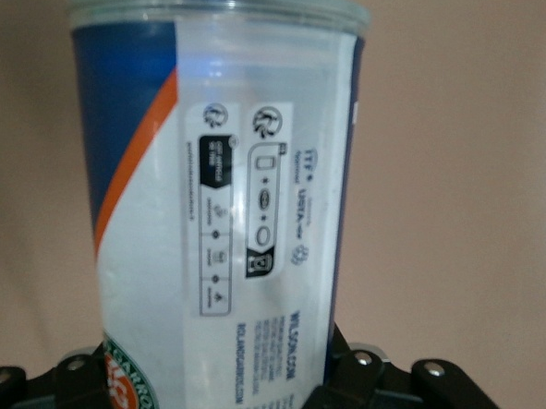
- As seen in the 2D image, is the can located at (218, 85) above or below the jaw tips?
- above
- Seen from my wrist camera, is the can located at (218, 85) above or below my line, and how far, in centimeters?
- up 9.1 cm
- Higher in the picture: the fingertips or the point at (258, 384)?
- the fingertips
